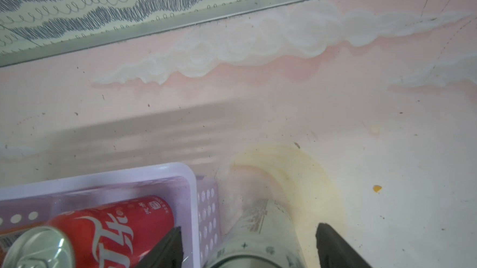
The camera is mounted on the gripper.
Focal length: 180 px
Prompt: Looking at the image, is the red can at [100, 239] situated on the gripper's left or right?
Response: Left

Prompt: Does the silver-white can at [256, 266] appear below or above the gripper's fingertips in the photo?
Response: Below

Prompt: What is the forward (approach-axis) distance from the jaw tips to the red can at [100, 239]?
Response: 2.0 centimetres

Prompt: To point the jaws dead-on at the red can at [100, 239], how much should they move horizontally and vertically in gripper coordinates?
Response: Left 10.7 centimetres / down 3.4 centimetres

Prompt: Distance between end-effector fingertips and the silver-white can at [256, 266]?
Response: 2.3 centimetres

